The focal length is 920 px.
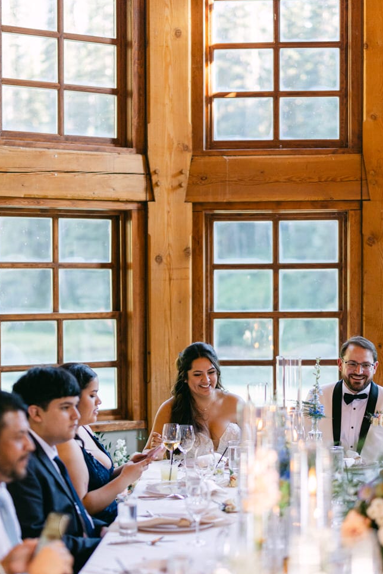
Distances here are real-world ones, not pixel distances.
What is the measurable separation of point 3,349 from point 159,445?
1.55m

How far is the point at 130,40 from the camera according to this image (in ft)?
17.3

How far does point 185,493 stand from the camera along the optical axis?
3386 mm

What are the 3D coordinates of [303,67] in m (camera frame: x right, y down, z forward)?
(0.66, -1.29, 5.45)

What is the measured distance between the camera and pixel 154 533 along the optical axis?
9.06 feet

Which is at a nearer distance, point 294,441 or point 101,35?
point 294,441

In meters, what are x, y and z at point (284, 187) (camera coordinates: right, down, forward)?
(0.54, -0.57, 5.32)

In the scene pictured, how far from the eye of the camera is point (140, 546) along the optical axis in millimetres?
2646

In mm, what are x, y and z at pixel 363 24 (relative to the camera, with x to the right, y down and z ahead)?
(987, -1507, 5335)

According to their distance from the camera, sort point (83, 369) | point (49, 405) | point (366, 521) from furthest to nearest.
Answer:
point (83, 369)
point (49, 405)
point (366, 521)

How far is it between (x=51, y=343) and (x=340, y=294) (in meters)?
1.71

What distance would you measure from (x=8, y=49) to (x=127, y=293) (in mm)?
1502

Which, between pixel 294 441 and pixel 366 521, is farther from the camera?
pixel 294 441

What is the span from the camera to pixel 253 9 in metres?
5.43

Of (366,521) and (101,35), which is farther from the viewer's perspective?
(101,35)

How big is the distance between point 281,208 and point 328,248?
0.38 m

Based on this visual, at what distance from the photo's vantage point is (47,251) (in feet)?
17.0

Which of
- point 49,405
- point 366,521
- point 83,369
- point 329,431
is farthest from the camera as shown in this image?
point 329,431

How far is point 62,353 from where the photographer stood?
5208 millimetres

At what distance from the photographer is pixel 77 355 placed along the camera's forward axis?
5260 millimetres

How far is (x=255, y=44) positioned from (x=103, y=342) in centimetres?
195

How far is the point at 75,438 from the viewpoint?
369cm

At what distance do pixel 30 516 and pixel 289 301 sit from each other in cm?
299
